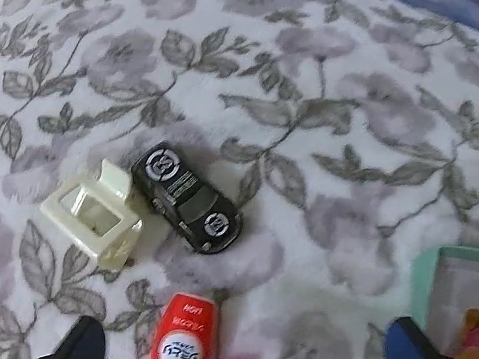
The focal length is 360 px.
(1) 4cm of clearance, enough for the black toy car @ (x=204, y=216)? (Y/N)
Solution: Y
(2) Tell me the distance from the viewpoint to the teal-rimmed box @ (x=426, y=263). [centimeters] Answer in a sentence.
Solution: Looking through the camera, the teal-rimmed box @ (x=426, y=263) is about 16.9cm away.
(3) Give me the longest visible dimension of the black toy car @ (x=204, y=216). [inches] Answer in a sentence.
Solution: The physical length of the black toy car @ (x=204, y=216) comes to roughly 2.7in.
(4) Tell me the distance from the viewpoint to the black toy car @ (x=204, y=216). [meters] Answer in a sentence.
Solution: The distance between the lens and the black toy car @ (x=204, y=216) is 0.187m.
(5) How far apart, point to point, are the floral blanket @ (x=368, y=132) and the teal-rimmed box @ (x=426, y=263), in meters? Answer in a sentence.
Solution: The actual distance between the floral blanket @ (x=368, y=132) and the teal-rimmed box @ (x=426, y=263) is close to 0.099m.
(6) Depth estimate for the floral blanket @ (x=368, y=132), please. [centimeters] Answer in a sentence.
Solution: The distance from the camera to the floral blanket @ (x=368, y=132) is 22.4cm.
